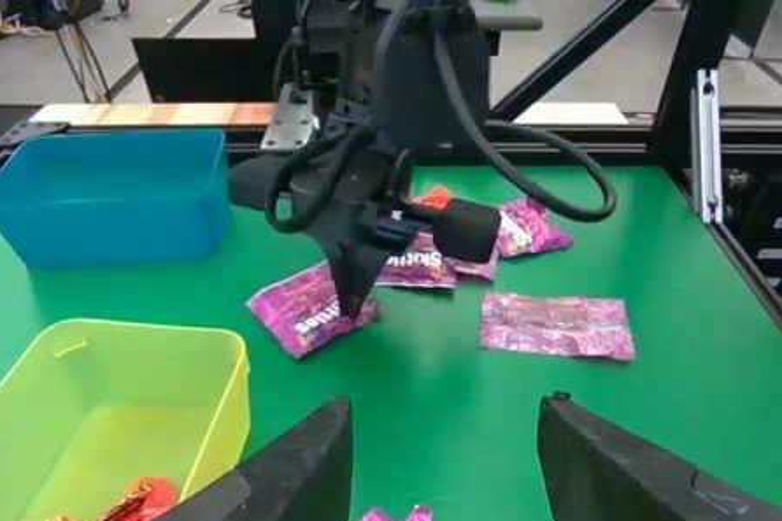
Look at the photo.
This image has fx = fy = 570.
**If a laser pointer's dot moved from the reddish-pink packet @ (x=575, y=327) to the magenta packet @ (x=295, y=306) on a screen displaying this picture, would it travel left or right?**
left

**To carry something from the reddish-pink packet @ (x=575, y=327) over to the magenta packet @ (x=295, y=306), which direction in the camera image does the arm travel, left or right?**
left

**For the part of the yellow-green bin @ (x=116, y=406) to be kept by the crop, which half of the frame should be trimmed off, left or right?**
right

